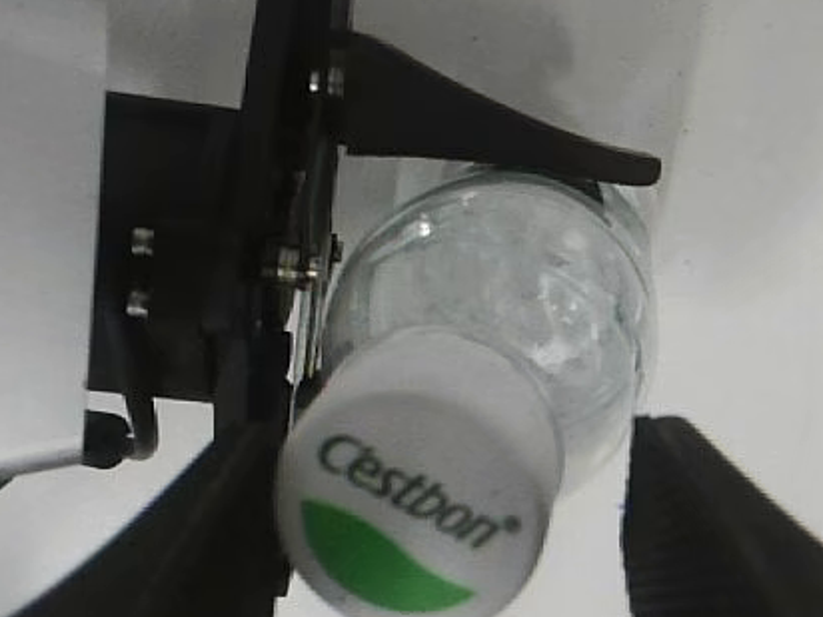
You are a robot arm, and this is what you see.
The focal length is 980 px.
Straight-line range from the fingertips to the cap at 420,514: 1.4 centimeters.
